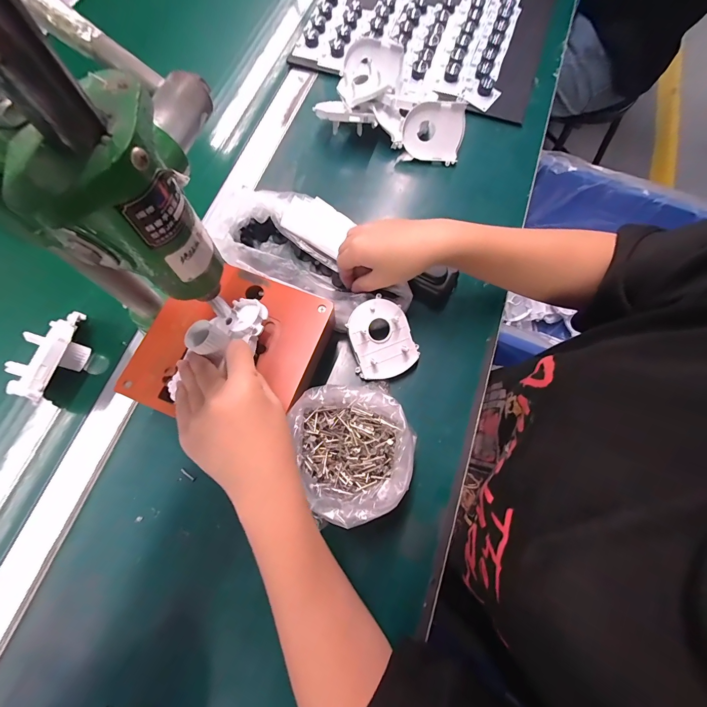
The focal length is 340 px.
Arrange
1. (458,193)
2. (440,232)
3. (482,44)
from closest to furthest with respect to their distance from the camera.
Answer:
(440,232), (458,193), (482,44)

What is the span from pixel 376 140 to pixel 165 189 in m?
0.40

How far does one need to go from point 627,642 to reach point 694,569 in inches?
1.89

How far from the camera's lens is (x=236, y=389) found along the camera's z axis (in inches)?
9.17

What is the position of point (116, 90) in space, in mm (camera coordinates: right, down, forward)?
(-97, -108, 141)

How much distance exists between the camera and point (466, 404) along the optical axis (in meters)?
0.38

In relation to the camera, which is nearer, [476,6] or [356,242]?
[356,242]

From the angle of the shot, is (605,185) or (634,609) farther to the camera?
(605,185)

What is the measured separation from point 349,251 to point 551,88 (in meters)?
0.45

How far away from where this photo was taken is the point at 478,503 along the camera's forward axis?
273 mm

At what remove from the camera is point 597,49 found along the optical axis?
73.7 cm

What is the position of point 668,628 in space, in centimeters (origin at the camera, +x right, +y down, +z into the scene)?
(14.9, 13.0, 16.1)

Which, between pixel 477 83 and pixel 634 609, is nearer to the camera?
pixel 634 609

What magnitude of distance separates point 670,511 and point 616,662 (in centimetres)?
7.8

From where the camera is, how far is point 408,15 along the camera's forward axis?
20.72 inches

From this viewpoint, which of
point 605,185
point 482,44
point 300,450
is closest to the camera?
point 300,450

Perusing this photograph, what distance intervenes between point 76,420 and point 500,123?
2.164 ft

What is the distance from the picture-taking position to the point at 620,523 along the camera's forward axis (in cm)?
18.9

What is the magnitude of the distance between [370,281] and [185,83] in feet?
0.69

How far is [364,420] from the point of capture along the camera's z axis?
0.29 metres

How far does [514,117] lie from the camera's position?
490mm

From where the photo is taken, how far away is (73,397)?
38.3 centimetres

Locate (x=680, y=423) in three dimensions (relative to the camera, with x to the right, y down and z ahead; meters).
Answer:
(0.174, 0.037, 0.182)
